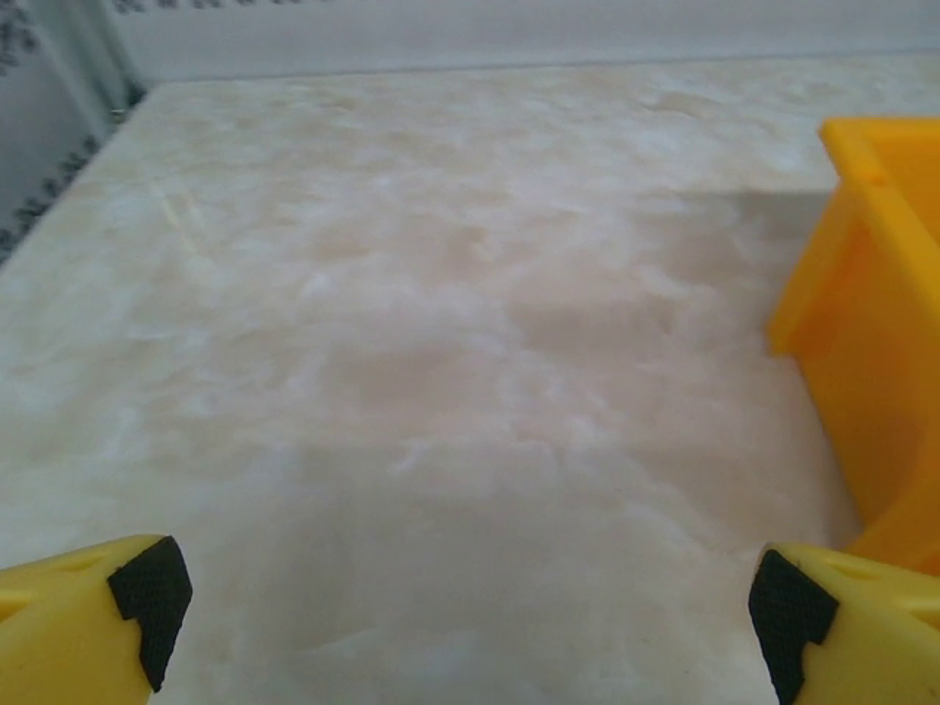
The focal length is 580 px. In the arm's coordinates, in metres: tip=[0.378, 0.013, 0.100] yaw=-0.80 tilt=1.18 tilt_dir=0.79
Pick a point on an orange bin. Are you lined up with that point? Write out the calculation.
Orange bin: pixel (857, 319)
Going straight down, the gripper lands at: (477, 691)
Offset right in the picture: about 0.121 m
Offset up in the picture: about 0.092 m
Picture right, in the arm's axes = (cos(yaw), sin(yaw)) = (cos(-0.80), sin(-0.80)) = (0.697, -0.717)
Picture up, in the arm's axes = (-sin(yaw), cos(yaw)) = (0.717, 0.697)
Move = offset right * picture right + offset up * picture up = 0.121 * (0.697, -0.717) + 0.092 * (0.717, 0.697) = (0.150, -0.023) m
Goal = tip + move = (0.378, 0.013) + (0.150, -0.023) = (0.528, -0.010) m
Distance to move = sqrt(0.150^2 + (-0.023)^2) = 0.152 m
Lined up (within 0.02 m)? 0.152 >= 0.02, so no
